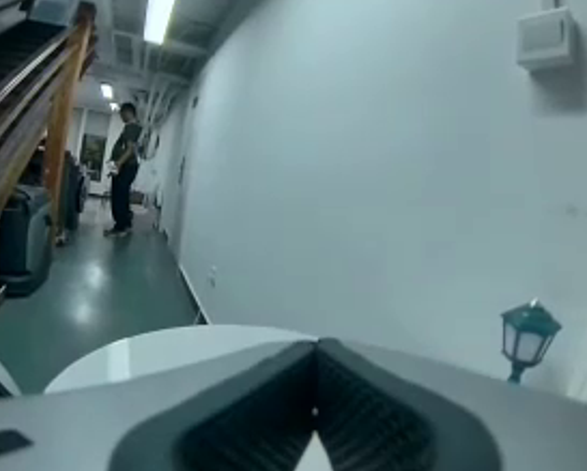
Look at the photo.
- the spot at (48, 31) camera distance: 298 cm.
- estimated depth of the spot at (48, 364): 142 cm.
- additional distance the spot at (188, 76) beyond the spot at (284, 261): 249 cm.
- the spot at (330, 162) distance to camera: 95 cm.
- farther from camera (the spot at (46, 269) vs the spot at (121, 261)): The spot at (121, 261).
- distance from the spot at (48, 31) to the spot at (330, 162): 431 cm.
